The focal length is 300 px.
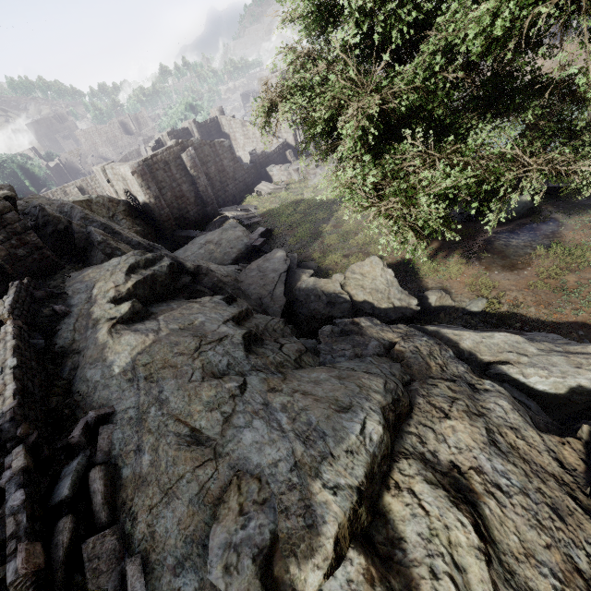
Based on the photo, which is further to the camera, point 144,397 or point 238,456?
point 144,397

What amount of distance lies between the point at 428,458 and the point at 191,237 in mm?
24185

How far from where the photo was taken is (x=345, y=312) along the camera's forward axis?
1149 centimetres

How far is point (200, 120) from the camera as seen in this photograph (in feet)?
249

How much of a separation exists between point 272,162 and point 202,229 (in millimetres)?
13344

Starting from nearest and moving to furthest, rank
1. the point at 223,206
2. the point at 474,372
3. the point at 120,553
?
the point at 120,553 < the point at 474,372 < the point at 223,206

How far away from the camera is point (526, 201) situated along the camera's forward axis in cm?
1512

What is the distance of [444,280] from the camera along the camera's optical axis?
13.1 meters

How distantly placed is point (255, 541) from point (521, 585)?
114 inches

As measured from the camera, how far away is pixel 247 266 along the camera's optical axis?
18.2 meters

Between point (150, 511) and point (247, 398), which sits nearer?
point (150, 511)

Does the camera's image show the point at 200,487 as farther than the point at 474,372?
No

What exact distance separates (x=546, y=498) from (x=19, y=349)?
9213mm

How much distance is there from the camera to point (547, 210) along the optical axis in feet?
49.3

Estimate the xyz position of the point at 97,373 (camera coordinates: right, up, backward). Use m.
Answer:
(-3.93, -1.55, -5.86)

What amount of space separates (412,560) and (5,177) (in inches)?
2981

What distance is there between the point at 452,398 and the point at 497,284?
29.0 ft

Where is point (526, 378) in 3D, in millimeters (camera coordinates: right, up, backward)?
(5171, -1847, -6605)

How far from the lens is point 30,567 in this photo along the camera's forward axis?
290 centimetres

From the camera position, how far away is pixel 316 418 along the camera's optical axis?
4148 millimetres

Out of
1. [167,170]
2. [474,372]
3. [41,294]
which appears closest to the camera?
[474,372]

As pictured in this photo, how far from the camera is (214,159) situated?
95.2ft

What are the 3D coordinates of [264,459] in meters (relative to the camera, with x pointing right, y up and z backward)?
(-0.40, -2.10, -3.78)
